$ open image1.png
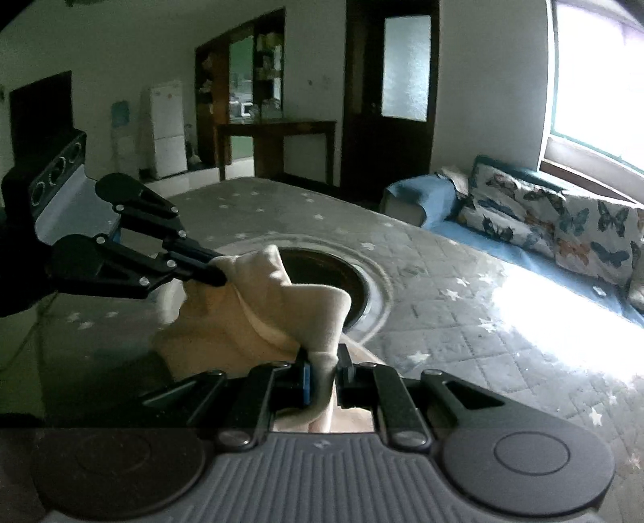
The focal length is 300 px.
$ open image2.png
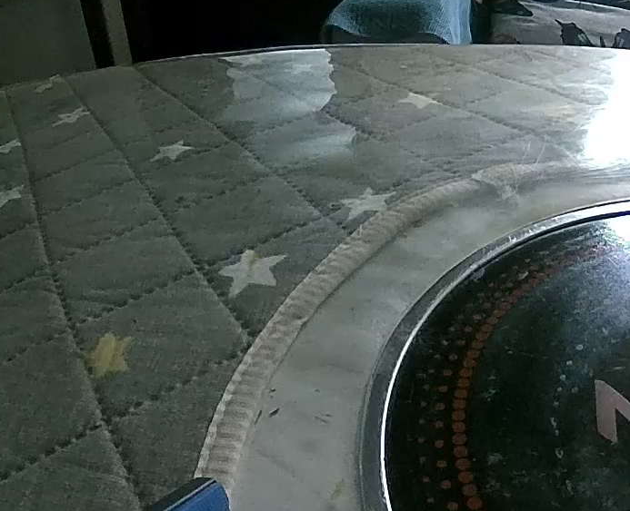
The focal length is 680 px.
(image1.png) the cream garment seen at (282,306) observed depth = 0.15 meters
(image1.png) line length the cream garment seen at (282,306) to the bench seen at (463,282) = 0.35 meters
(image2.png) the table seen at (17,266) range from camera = 0.29 meters
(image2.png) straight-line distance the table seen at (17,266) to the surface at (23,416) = 0.11 meters
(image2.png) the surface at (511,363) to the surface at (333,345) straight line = 0.06 meters
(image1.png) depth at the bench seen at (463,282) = 0.42 meters
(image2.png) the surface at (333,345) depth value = 0.21 meters
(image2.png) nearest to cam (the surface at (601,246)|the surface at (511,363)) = the surface at (511,363)
